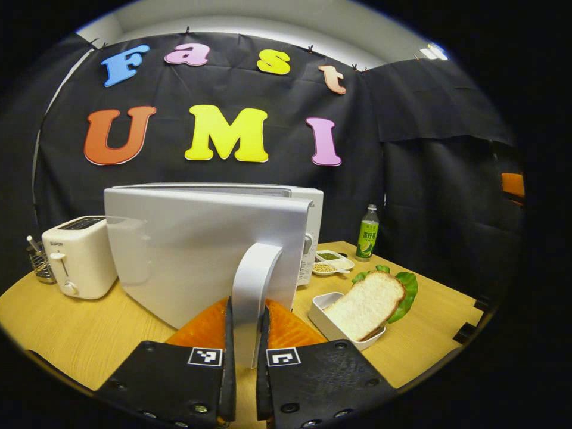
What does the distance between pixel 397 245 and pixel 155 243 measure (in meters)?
1.168

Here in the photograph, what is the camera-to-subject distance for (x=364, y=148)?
1.015 meters

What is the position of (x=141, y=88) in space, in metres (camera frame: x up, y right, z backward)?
(0.657, -0.589, -0.474)

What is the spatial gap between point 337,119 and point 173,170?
0.885 m

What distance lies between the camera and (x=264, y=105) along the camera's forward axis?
762 millimetres

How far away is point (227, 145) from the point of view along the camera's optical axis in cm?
71.6

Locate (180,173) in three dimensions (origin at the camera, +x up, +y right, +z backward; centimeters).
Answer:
(18.6, -40.4, -64.3)

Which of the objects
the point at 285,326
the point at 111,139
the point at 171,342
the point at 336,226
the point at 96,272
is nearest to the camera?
the point at 171,342

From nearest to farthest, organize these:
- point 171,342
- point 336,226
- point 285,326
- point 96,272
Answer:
point 171,342 < point 285,326 < point 96,272 < point 336,226

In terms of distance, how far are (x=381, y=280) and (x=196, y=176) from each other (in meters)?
0.716

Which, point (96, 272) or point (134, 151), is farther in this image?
point (134, 151)

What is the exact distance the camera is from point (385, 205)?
3.527 ft

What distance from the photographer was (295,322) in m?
0.097

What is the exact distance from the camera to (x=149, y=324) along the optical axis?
20.6 cm

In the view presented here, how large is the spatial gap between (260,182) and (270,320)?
74.0 cm

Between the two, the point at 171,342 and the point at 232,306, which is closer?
the point at 171,342

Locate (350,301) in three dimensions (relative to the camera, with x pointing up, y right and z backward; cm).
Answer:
(-15.7, 11.2, -26.9)

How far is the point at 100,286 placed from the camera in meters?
0.214

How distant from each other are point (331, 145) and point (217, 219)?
92.8 cm

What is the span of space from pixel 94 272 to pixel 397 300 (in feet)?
1.753

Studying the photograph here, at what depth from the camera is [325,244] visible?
2.703ft

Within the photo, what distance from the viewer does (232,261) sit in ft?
0.439

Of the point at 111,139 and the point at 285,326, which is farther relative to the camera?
the point at 111,139
